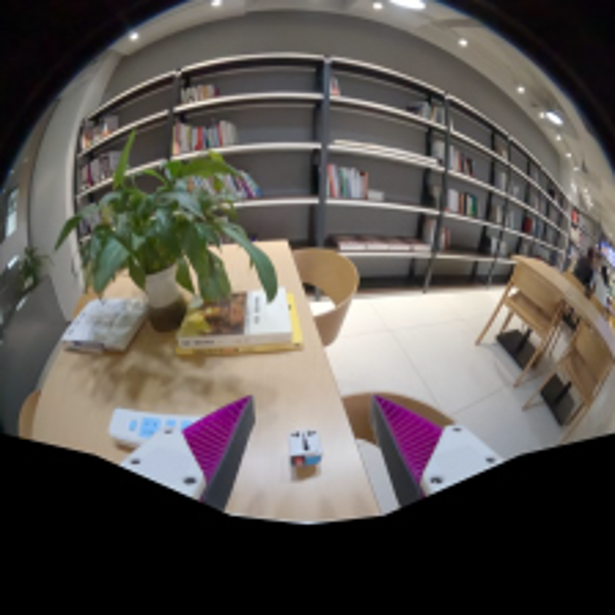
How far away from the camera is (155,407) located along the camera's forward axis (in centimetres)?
28.8

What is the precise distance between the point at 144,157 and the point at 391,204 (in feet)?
6.852

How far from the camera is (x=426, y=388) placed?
4.007 feet

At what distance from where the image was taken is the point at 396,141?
1638mm

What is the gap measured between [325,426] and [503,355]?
1.882m

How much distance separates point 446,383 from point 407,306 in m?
0.858

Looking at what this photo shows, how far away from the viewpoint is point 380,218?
6.694ft

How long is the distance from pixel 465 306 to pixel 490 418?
1296mm

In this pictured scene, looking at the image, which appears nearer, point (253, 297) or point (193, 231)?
point (193, 231)

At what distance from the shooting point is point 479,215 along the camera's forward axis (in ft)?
6.846

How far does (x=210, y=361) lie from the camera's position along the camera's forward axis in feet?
1.263

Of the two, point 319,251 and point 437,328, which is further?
point 437,328

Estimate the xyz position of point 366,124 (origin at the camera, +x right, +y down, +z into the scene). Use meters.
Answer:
(0.490, -1.525, 1.533)

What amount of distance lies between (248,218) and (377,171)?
1.181 meters

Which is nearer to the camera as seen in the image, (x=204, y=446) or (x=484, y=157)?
(x=204, y=446)

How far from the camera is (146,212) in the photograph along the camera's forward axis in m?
0.291

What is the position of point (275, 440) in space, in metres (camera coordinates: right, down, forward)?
(-0.041, 0.170, 0.270)

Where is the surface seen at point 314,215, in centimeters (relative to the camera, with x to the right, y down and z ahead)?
(5.3, -76.1, 190.9)

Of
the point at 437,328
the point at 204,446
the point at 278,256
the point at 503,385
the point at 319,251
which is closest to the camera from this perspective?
the point at 204,446

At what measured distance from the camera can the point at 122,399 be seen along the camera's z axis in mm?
284

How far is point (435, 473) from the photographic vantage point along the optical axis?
6.4 centimetres

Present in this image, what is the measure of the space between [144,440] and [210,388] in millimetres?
143

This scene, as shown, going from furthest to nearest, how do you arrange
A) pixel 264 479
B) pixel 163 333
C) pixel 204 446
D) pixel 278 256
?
pixel 278 256, pixel 163 333, pixel 264 479, pixel 204 446
